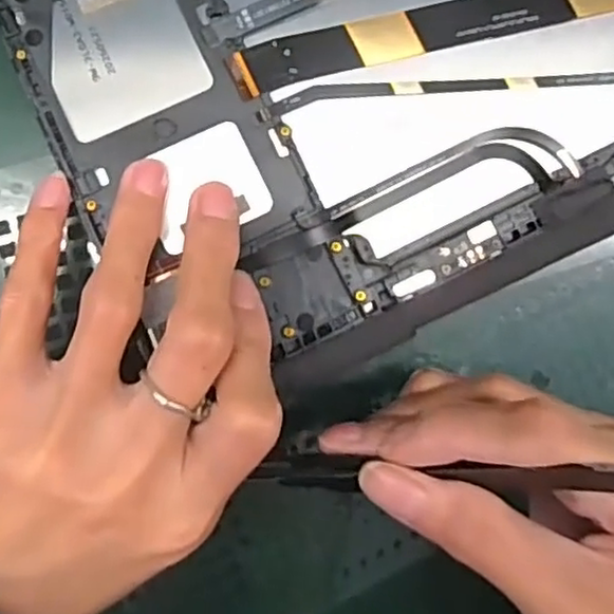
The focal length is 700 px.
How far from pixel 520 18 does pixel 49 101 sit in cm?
13.8

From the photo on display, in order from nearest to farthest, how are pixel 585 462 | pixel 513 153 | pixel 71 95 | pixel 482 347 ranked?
pixel 585 462 → pixel 71 95 → pixel 513 153 → pixel 482 347

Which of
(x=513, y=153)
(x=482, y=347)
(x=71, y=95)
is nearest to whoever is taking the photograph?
(x=71, y=95)

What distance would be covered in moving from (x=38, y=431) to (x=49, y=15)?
11.0cm

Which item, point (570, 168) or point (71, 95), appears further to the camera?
point (570, 168)

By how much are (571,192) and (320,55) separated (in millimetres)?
81

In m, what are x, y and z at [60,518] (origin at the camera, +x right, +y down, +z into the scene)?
(-0.057, 0.047, 0.167)

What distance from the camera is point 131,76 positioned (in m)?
0.184

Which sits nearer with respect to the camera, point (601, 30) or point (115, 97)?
point (115, 97)

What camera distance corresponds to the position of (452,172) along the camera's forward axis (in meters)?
0.199

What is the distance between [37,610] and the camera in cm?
18.1

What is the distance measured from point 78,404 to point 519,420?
9.9cm

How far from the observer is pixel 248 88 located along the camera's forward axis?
7.35 inches

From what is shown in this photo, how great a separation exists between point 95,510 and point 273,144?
10.1 cm

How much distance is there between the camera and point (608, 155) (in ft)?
0.674

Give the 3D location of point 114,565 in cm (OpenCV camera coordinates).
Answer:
(-4.6, 5.9, 17.7)

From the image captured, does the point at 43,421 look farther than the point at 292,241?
No

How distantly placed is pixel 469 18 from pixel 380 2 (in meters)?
0.026

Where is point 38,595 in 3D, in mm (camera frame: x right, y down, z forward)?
(-65, 67, 178)

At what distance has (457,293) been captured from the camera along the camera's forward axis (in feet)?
0.663

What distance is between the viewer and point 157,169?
181 mm

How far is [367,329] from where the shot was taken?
7.80 inches

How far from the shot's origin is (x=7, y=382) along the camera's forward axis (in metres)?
0.164
